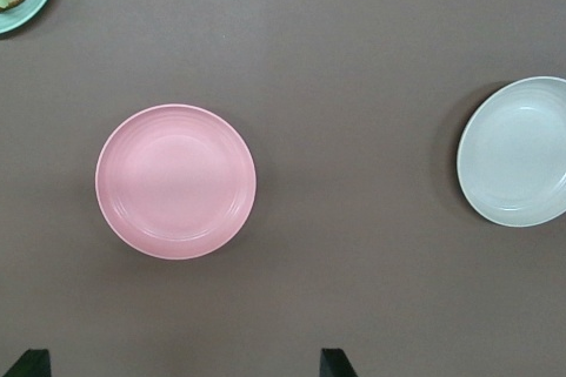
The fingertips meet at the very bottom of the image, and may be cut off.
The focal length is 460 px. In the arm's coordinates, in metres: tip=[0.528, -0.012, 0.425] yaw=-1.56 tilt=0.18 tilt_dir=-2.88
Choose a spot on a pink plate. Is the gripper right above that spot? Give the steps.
Pink plate: at (174, 181)
Spot straight below the gripper: (191, 149)
Gap right in the picture ≈ -0.022 m
Gap up in the picture ≈ -0.041 m
Picture right, in the arm's axes = (cos(yaw), sin(yaw)) = (cos(-1.56), sin(-1.56)) = (0.011, -1.000)
Picture up, in the arm's axes = (-sin(yaw), cos(yaw)) = (1.000, 0.011)
Move = gap right × picture right + gap up × picture up = -0.022 × (0.011, -1.000) + (-0.041) × (1.000, 0.011) = (-0.041, 0.022) m
Target = tip + move = (0.528, -0.012) + (-0.041, 0.022) = (0.487, 0.010) m
Distance to move = √((-0.041)² + 0.022²) = 0.047 m
Lined up (within 0.02 m)? 0.047 ≥ 0.02, so no
